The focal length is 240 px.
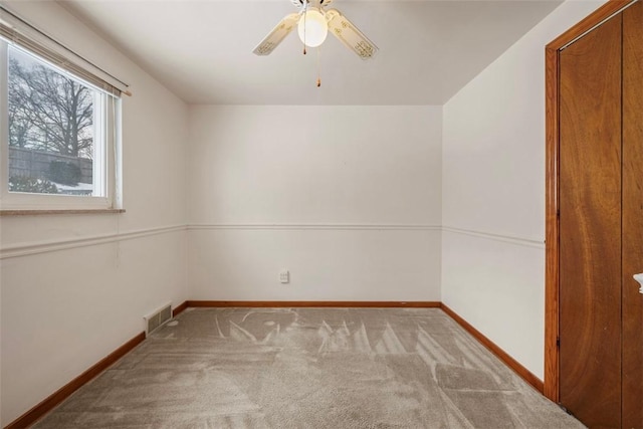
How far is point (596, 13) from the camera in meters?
1.19

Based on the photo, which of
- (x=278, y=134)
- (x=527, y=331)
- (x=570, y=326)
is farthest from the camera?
(x=278, y=134)

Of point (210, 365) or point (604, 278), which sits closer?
point (604, 278)

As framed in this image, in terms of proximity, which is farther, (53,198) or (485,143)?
(485,143)

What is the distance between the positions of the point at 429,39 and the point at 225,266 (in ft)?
9.17

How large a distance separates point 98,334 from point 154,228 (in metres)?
0.89

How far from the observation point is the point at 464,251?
2340mm

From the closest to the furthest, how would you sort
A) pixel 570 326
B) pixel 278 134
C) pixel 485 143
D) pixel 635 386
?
1. pixel 635 386
2. pixel 570 326
3. pixel 485 143
4. pixel 278 134

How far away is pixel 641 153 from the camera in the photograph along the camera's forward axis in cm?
106

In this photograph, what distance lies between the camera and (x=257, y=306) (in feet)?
9.02

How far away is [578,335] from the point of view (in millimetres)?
1314

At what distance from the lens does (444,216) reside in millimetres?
2717

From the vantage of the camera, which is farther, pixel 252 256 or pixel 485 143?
pixel 252 256

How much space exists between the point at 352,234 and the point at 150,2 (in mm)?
2400

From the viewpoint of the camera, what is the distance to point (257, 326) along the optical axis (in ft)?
7.57

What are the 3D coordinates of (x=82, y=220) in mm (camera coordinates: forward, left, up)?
(1546, 1521, -38)

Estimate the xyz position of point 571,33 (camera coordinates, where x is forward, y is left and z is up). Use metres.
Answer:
(1.31, -1.35, 0.98)

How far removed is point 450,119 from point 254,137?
2143mm

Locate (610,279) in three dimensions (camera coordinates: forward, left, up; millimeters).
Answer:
(1173, -1397, -316)

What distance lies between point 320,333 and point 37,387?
1.76m

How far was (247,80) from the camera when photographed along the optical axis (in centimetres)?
220

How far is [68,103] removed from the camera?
1.54 m

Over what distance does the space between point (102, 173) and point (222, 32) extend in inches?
51.0
